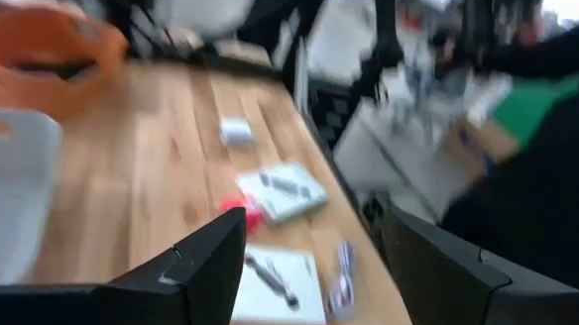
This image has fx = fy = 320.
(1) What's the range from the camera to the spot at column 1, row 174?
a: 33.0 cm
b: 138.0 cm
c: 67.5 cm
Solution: a
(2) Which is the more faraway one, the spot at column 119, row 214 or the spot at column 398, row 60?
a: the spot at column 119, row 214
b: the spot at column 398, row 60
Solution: b
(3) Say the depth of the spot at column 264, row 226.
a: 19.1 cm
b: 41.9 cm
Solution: b
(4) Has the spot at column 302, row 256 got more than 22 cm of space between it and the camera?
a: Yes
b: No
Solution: a
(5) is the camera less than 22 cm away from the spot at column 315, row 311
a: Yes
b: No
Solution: b
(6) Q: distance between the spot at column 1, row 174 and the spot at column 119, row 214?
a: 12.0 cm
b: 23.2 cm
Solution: a
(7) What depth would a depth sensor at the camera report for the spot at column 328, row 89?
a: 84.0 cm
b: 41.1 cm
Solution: a
